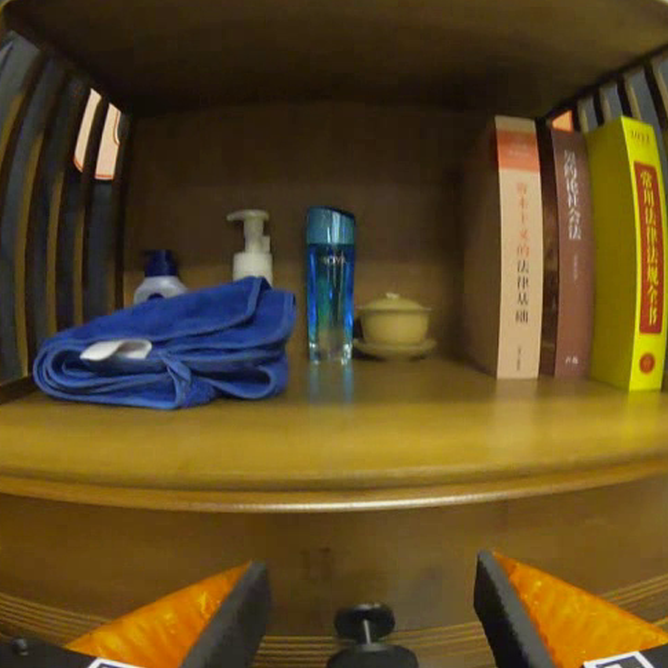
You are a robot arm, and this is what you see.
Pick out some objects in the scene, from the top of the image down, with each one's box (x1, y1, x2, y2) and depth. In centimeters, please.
- dark brown book: [540, 128, 594, 377]; 37.6 cm
- blue bottle: [304, 207, 355, 364]; 45.6 cm
- white pump bottle: [227, 209, 273, 285]; 47.8 cm
- blue towel: [32, 277, 296, 409]; 29.0 cm
- beige lidded cup: [357, 292, 431, 346]; 46.5 cm

